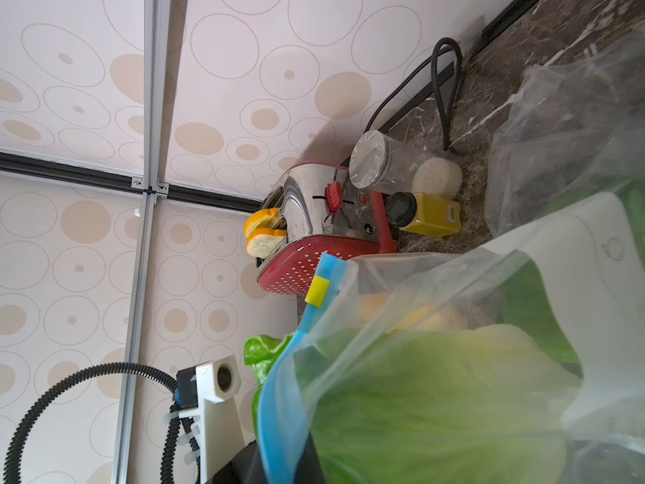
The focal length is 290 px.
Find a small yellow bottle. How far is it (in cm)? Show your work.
Position in the image: (422, 213)
Opposite edges: (385, 207), (460, 219)
Apparent span = √((460 − 385)² + (219 − 207)²) = 76 px
Actual span ≈ 10.7 cm
Distance = focal length × actual span ÷ apparent span = 290 × 10.7 ÷ 76 = 40.8 cm
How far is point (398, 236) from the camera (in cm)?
52.3
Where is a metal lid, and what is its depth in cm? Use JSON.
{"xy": [370, 155], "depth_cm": 37.7}
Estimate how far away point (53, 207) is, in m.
0.70
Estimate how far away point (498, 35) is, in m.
0.40
